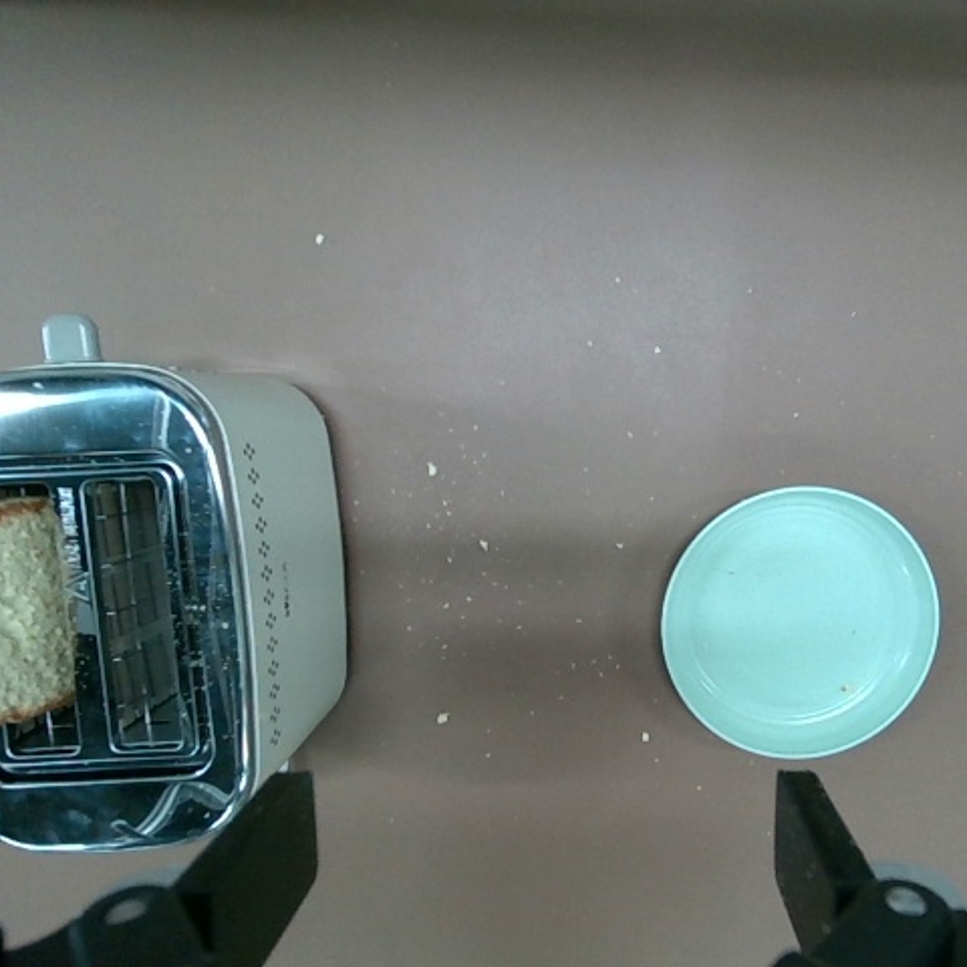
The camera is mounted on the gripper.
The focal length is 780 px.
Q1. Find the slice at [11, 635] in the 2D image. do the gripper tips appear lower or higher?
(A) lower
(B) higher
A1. A

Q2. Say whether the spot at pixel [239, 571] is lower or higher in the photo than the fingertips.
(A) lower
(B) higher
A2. B

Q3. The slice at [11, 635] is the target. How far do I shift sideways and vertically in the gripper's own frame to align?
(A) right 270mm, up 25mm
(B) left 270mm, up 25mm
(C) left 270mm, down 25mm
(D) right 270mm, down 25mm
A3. C

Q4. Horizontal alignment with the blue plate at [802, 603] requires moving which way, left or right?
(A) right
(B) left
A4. A

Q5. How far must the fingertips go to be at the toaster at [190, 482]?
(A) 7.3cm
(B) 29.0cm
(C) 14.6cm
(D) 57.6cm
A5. B

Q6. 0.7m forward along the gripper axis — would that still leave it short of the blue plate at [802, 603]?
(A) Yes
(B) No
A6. B

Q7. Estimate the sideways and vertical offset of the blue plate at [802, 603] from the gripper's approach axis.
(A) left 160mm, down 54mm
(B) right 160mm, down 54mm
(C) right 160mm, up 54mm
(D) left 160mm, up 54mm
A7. B

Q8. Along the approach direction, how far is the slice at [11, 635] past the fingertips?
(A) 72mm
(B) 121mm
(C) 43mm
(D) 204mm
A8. D

